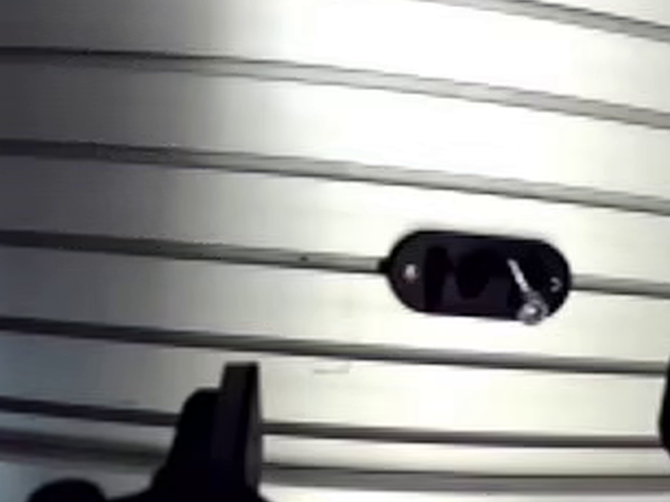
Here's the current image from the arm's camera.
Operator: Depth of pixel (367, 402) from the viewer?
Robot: roughly 47.5 cm
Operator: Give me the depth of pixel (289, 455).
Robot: roughly 48.8 cm
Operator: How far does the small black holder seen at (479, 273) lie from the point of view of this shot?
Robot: roughly 44.7 cm
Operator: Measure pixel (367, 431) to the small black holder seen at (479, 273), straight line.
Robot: roughly 11.6 cm
